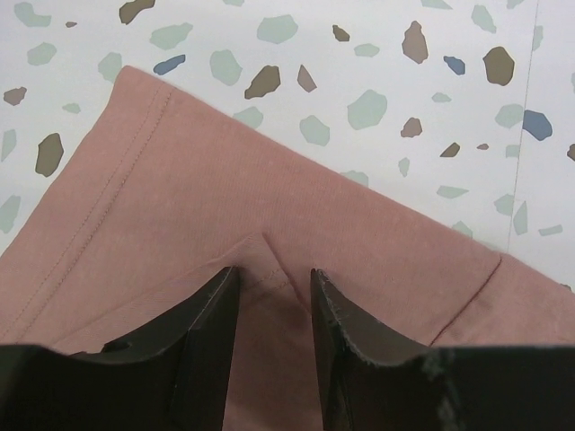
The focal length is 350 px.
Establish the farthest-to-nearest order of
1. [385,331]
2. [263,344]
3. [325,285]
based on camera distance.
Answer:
1. [263,344]
2. [325,285]
3. [385,331]

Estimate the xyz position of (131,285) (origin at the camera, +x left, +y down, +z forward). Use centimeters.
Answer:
(7.2, 3.0, 15.5)

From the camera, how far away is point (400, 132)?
160 millimetres

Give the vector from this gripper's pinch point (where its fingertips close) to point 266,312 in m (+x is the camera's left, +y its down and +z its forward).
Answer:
(0.004, 0.017, 0.004)

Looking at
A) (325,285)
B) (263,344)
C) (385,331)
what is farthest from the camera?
(263,344)

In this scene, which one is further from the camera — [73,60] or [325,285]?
[73,60]

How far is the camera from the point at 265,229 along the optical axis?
157 millimetres

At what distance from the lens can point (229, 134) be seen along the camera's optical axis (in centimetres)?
16.2

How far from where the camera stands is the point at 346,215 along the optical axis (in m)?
0.157

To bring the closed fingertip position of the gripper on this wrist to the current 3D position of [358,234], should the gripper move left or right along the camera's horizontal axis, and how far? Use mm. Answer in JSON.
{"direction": "right", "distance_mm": 37}

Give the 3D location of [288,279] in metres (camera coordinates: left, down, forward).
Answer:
(0.002, 0.027, 0.154)

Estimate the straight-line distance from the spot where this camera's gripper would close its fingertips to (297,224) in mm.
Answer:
26

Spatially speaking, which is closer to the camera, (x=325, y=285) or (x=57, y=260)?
(x=325, y=285)

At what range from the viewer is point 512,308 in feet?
0.496

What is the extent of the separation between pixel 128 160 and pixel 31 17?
8.9 cm

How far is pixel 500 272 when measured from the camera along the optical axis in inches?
6.02

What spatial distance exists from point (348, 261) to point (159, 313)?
8.6cm

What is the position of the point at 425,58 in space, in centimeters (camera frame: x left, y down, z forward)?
(-6.2, -7.5, 16.4)

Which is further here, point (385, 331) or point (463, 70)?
point (463, 70)

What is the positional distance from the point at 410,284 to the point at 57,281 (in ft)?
0.515

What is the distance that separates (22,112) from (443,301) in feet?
0.700

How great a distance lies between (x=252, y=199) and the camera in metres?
0.158

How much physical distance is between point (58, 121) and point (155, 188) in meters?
0.058

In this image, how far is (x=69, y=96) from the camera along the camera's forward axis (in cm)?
16.5

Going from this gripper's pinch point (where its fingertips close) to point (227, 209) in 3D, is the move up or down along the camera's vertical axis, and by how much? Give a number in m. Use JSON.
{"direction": "up", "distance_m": 0.028}

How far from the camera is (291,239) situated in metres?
0.156

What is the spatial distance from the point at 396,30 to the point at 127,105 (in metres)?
0.133
